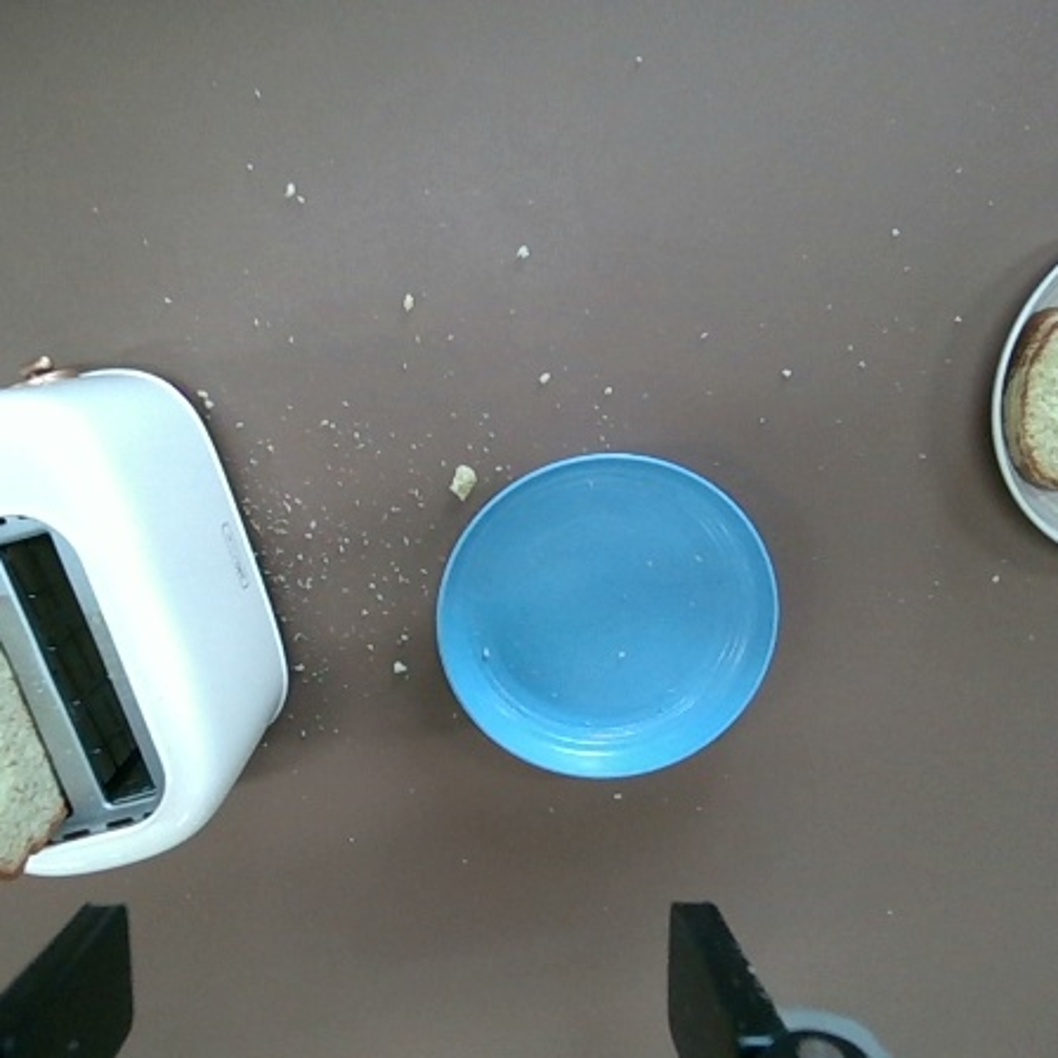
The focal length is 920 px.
1. The toaster at (67, 497) needs to end up where the blue plate at (608, 601) is; how far left/right, up/down and forward/back should it go by the camera's axes? Roughly is fine.
Right 10 in, then down 2 in, then forward 7 in.
2. Is the blue plate at (608, 601) narrower than 5 in or not?
No.
